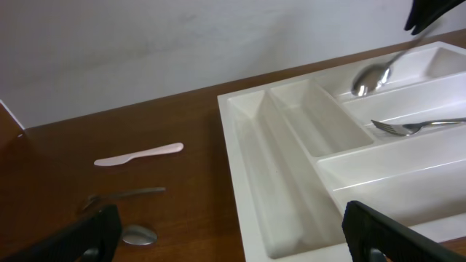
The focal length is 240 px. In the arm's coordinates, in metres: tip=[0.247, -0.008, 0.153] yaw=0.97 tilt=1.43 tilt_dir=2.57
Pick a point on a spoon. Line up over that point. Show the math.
Spoon: pixel (138, 236)
Where the gripper would land: below the image
Error right in the image ≈ -0.145 m
Error up in the image ≈ 0.100 m
Image right, in the arm's axes = (cos(yaw), sin(yaw)) = (cos(0.97), sin(0.97)) = (0.565, 0.825)
Image up, in the arm's axes = (-sin(yaw), cos(yaw)) = (-0.825, 0.565)
Move = error right × image right + error up × image up = -0.145 × (0.565, 0.825) + 0.100 × (-0.825, 0.565) = (-0.164, -0.063) m
Goal = tip + move = (0.247, -0.008) + (-0.164, -0.063) = (0.083, -0.071) m
Length of the move = √((-0.164)² + (-0.063)²) = 0.176 m
Lined up before moving (within 0.02 m)? 0.176 ≥ 0.02, so no
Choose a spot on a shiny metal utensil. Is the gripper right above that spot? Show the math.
Shiny metal utensil: pixel (406, 129)
Where the gripper would land: below the image
Error right in the image ≈ 0.223 m
Error up in the image ≈ 0.222 m
Image right, in the arm's axes = (cos(yaw), sin(yaw)) = (cos(0.97), sin(0.97)) = (0.565, 0.825)
Image up, in the arm's axes = (-sin(yaw), cos(yaw)) = (-0.825, 0.565)
Move = error right × image right + error up × image up = 0.223 × (0.565, 0.825) + 0.222 × (-0.825, 0.565) = (-0.057, 0.309) m
Goal = tip + move = (0.247, -0.008) + (-0.057, 0.309) = (0.190, 0.301) m
Length of the move = √((-0.057)² + 0.309²) = 0.314 m
Lined up (within 0.02 m)? 0.314 ≥ 0.02, so no
